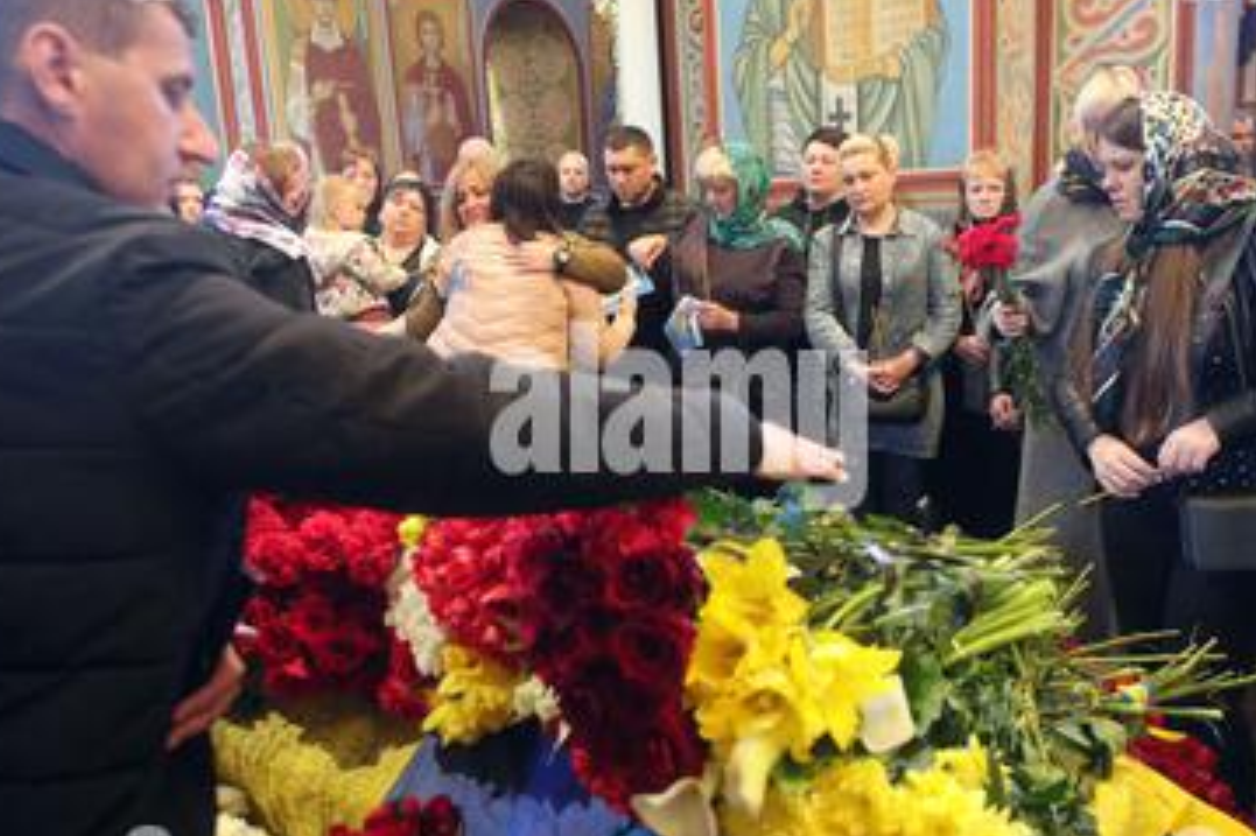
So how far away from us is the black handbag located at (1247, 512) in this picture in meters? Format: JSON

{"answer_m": 2.59}

